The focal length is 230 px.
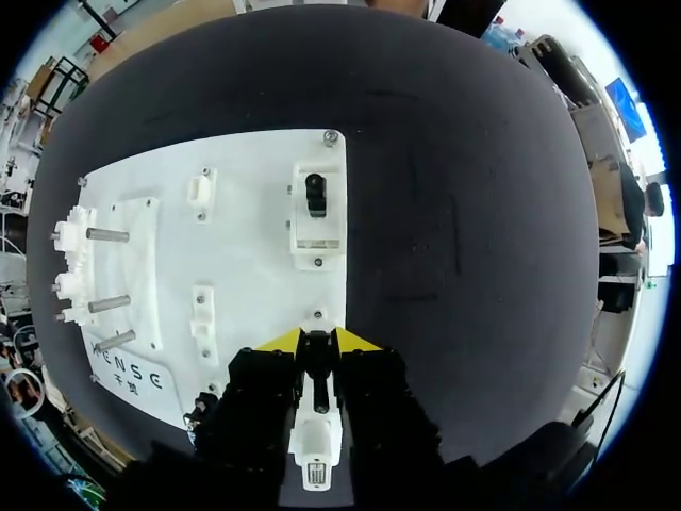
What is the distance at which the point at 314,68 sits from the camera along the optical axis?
147 mm

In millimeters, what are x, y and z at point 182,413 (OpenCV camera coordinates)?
(-128, 146, 126)

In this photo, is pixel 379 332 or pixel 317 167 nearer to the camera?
pixel 317 167

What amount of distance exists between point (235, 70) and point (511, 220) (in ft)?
0.926

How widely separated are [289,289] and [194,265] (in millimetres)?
68

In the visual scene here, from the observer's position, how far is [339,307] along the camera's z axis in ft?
0.437

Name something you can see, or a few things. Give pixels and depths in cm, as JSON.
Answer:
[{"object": "plug", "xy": [316, 437], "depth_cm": 8.9}, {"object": "socket", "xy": [316, 213], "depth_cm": 10.9}]

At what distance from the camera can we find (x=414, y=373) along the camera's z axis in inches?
5.64

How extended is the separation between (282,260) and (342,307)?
0.150 ft

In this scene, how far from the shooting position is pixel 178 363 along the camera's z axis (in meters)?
0.129

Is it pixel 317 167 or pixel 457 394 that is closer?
pixel 317 167

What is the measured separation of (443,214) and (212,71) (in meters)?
0.243

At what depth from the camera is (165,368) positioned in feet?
0.417

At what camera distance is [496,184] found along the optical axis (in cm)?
14.9

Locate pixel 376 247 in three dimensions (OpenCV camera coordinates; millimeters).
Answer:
(32, -1, 145)

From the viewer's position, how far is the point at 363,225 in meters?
0.145

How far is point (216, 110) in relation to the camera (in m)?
0.144
